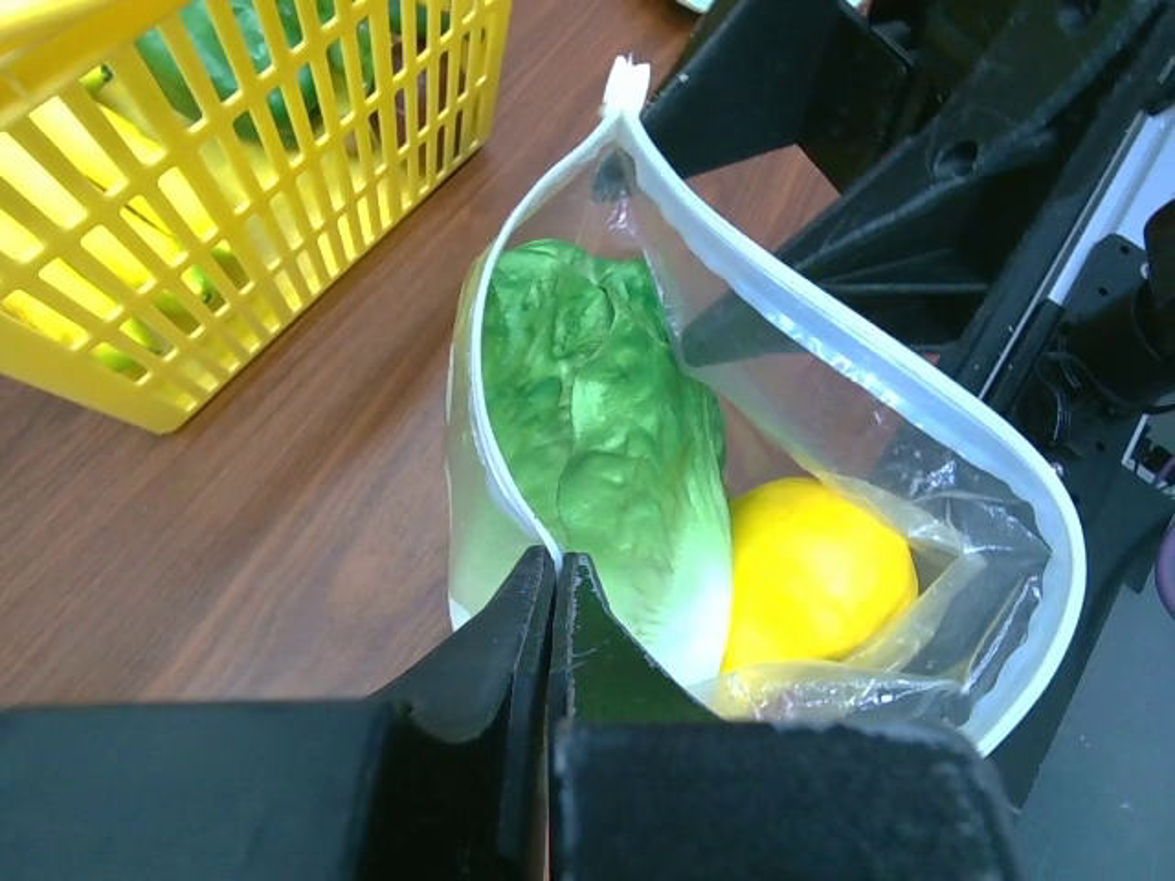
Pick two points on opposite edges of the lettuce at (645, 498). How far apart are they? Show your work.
Actual size ≈ 12.5 cm
Endpoints: (515, 249), (722, 646)
Size in pixels = √((722 - 515)² + (646 - 249)²) = 448 px
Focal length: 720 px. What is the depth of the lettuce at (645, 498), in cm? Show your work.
Depth = focal length · actual size / size in pixels = 720 · 12.5 / 448 = 20.1 cm
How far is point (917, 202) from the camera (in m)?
0.162
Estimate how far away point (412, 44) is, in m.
0.296
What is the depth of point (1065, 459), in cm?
41.4
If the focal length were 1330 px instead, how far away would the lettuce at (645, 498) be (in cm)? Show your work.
Depth = focal length · actual size / size in pixels = 1330 · 12.5 / 448 = 37.1 cm
